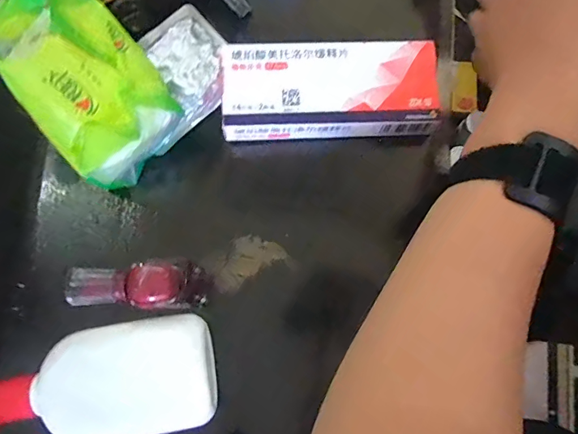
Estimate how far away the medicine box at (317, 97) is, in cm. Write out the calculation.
Opposite edges: (221, 94), (440, 90)
Actual size ≈ 14.0 cm
Apparent size = √((440 − 221)² + (94 − 90)²) = 219 px
Focal length ≈ 430 px
Depth = focal length × actual size / apparent size = 430 × 14.0 / 219 = 27.5 cm
